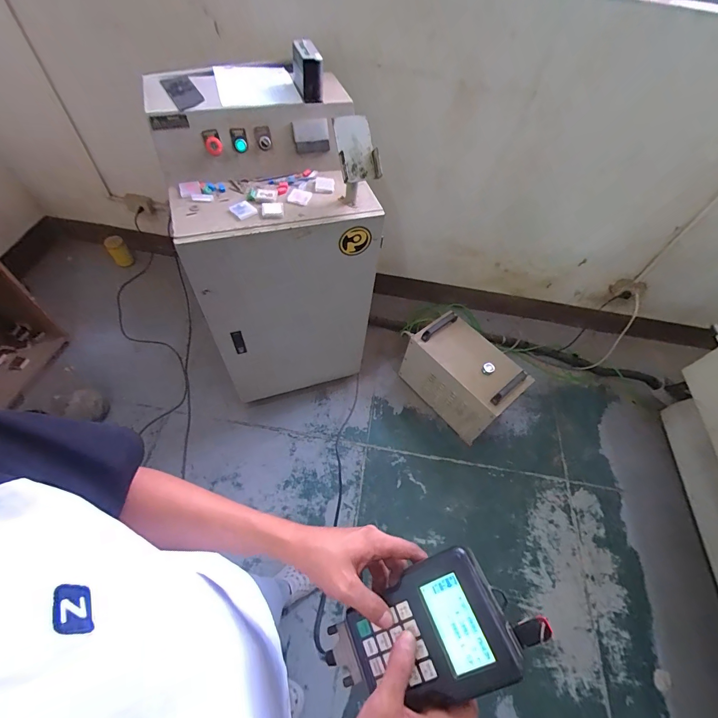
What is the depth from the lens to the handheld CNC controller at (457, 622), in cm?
34.4
